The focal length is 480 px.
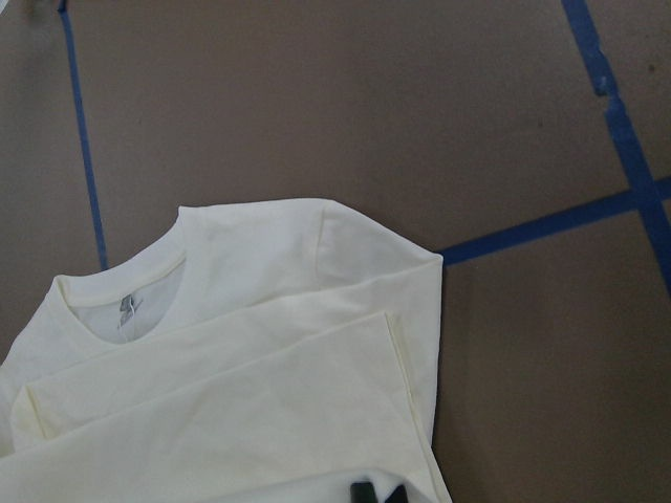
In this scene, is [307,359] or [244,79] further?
[244,79]

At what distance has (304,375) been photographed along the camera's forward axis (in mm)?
311

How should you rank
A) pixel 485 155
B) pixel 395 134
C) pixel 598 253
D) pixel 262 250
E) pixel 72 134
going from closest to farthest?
1. pixel 598 253
2. pixel 485 155
3. pixel 395 134
4. pixel 262 250
5. pixel 72 134

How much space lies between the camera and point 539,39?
26.0cm

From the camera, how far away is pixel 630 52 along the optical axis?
23.9 cm

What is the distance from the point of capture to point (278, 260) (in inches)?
13.16

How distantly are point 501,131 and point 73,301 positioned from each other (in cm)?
38.6

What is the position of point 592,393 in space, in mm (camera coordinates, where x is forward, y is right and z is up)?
(239, 126, -71)

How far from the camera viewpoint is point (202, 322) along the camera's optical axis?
14.25 inches

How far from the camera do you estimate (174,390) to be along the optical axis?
1.223 ft

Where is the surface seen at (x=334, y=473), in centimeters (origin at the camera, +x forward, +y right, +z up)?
(29.7, -0.1, -13.7)

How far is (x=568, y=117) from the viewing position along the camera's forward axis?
251 mm

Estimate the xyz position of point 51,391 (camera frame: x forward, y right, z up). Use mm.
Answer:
(440, -259, -129)

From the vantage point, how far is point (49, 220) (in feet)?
1.539

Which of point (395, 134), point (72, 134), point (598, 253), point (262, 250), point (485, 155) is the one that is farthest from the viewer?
point (72, 134)

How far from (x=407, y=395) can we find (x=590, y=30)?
0.218m

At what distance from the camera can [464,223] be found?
0.900 ft

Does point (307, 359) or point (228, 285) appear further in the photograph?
point (228, 285)

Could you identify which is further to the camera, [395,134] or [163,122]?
[163,122]

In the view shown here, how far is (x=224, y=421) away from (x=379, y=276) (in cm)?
15.8

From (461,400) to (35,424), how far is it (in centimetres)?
40.1

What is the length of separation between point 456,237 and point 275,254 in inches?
4.98

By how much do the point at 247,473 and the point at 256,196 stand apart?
19.2 centimetres
